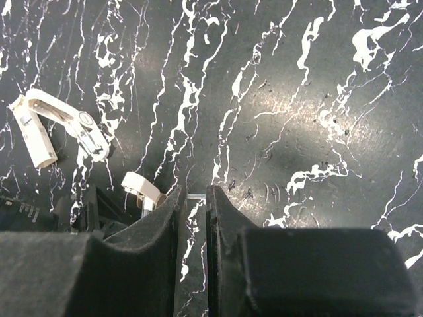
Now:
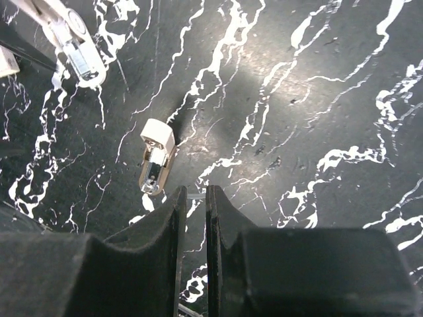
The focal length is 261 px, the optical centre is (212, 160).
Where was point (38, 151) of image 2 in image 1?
[72, 216]
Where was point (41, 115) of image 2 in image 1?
[72, 188]
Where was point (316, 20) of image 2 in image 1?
[247, 72]
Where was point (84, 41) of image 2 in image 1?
[91, 129]
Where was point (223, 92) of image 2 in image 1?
[191, 143]
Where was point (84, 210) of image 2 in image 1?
hidden
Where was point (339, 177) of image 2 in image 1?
[311, 198]
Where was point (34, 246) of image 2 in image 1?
on the gripper
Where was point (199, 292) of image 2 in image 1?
out of view
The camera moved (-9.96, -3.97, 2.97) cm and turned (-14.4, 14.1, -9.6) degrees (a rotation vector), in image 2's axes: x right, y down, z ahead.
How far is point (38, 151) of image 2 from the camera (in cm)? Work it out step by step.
Match in image 1: (72, 216)
Lens distortion: small
Without the rotation = (72, 216) rotated by (14.4, -14.1, 9.6) degrees = (-26, 119)
Parallax in x = -26 - 38 = -64 px
Pixels from centre = -26 - 212 = -238 px
Depth = (focal length * move right - pixels from centre * move ahead) / parallax = (261 * (-9.96) - (-238) * 2.97) / (-64) = (-2599.56 - (-706.86)) / (-64) = -1892.7 / (-64) = 29.6 cm
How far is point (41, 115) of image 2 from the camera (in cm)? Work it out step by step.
Match in image 1: (72, 188)
Lens distortion: small
Without the rotation = (72, 188) rotated by (14.4, -14.1, 9.6) degrees = (-27, 86)
Parallax in x = -27 - 41 = -68 px
Pixels from centre = -27 - 212 = -239 px
Depth = (focal length * move right - pixels from centre * move ahead) / parallax = (261 * (-9.96) - (-239) * 2.97) / (-68) = (-2599.56 - (-709.83)) / (-68) = -1889.73 / (-68) = 27.8 cm
